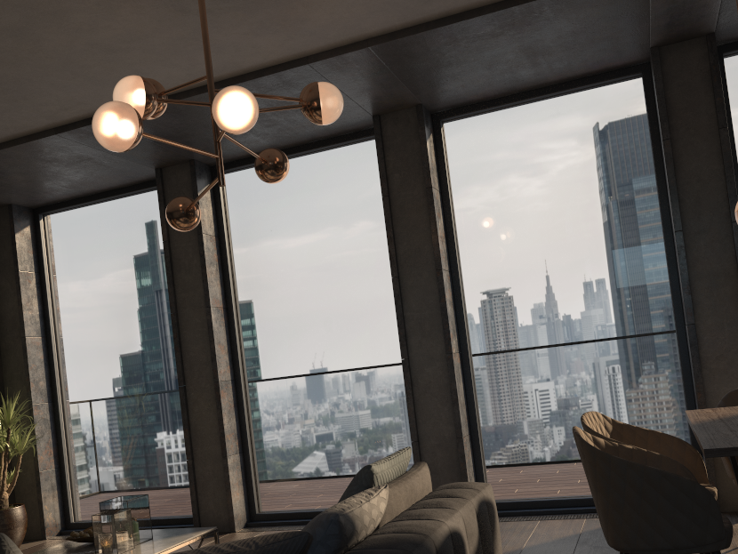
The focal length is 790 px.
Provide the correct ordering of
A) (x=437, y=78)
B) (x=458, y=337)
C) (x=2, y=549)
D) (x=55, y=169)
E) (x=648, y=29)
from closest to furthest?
1. (x=2, y=549)
2. (x=648, y=29)
3. (x=437, y=78)
4. (x=458, y=337)
5. (x=55, y=169)

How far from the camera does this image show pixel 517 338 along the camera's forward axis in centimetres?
572

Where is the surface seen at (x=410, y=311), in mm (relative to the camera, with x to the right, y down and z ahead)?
(300, 254, 5725)

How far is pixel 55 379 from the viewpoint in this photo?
7.03 meters

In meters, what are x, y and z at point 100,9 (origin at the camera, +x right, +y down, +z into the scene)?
(-1.32, -1.31, 3.93)

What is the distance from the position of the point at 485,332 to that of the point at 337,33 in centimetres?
240

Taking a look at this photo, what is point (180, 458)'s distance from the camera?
658cm

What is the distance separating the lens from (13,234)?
6971 mm

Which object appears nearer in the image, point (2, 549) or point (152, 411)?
point (2, 549)

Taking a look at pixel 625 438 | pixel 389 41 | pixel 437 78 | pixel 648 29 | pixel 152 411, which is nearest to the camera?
pixel 625 438

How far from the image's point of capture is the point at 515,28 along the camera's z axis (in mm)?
4715

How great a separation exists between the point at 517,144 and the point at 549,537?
109 inches

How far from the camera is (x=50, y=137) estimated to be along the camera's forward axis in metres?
5.46

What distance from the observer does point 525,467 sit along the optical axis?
222 inches

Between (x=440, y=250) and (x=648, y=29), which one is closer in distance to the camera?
(x=648, y=29)

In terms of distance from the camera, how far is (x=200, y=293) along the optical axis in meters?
6.32

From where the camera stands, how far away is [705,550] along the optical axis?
2692mm

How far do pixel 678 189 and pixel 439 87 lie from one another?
1705mm

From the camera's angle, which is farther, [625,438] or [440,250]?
[440,250]

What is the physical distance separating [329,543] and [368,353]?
12.5 feet

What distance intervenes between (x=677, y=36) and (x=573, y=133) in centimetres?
89

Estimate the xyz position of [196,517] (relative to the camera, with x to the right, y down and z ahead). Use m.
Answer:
(-1.40, 1.94, 6.16)

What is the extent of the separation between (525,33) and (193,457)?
3.99 m
